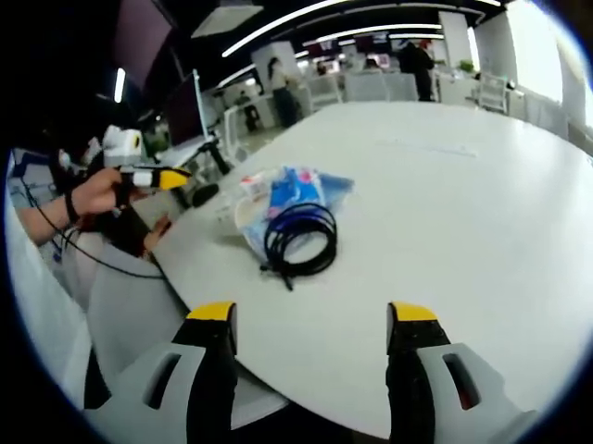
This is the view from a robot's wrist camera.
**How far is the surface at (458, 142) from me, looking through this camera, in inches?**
Approximately 15.5 inches.

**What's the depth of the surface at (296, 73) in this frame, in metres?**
Approximately 3.057 metres.

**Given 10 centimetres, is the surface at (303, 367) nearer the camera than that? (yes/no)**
No.

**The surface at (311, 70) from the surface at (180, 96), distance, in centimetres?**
Approximately 326.6 centimetres.

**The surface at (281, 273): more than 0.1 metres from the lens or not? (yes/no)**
Yes.

